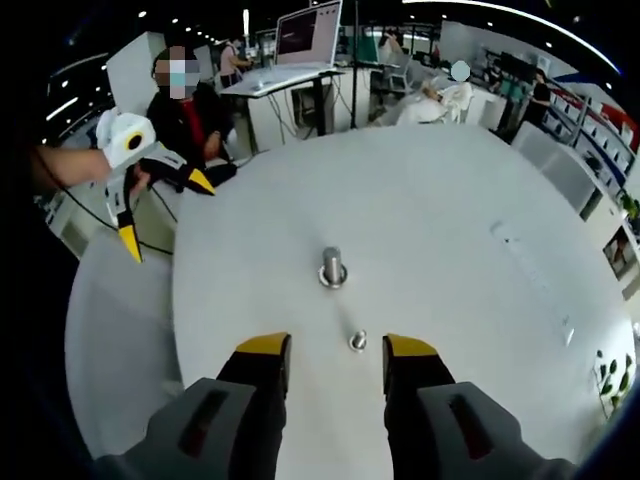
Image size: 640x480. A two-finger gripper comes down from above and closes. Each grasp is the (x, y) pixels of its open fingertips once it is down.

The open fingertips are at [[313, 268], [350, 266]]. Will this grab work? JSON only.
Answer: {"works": true}

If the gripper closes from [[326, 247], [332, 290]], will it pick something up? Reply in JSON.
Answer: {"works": true}

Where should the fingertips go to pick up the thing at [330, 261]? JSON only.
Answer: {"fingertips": [[312, 260], [353, 274]]}

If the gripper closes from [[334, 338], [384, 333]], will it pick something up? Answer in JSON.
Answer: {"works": true}

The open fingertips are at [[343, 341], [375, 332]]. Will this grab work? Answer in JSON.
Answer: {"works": true}

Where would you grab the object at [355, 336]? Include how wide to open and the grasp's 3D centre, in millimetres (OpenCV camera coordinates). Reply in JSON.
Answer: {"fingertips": [[344, 352], [376, 325]], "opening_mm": 51, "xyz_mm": [40, 111, 232]}

